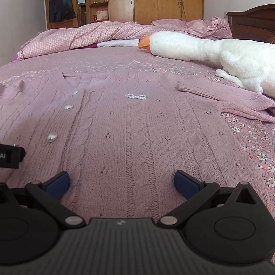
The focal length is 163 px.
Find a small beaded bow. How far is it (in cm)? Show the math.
Location: (133, 96)
Opposite edges: (125, 95), (146, 97)
Apparent size = √((146 − 125)² + (97 − 95)²) = 21 px
Actual size ≈ 3.6 cm
Depth = focal length × actual size ÷ apparent size = 163 × 3.6 ÷ 21 = 27.9 cm
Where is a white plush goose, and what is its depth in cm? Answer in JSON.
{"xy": [217, 54], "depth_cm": 42.3}
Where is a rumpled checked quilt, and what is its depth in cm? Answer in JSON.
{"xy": [86, 37], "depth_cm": 96.4}
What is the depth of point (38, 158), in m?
0.161
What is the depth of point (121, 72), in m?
0.382
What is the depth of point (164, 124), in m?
0.205
